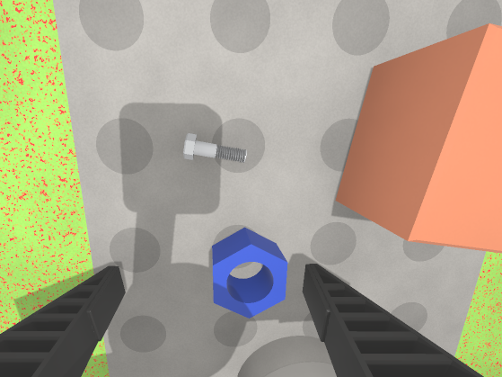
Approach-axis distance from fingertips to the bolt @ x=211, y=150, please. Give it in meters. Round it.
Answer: I'd say 0.01 m.
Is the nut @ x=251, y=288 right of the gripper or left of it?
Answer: right
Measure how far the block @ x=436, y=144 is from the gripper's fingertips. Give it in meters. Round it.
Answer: Close to 0.10 m.
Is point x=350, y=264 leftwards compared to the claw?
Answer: no
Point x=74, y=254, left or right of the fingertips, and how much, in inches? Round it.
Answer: About 3 in to the left.
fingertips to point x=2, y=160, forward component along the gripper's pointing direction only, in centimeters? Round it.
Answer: 1 cm ahead.
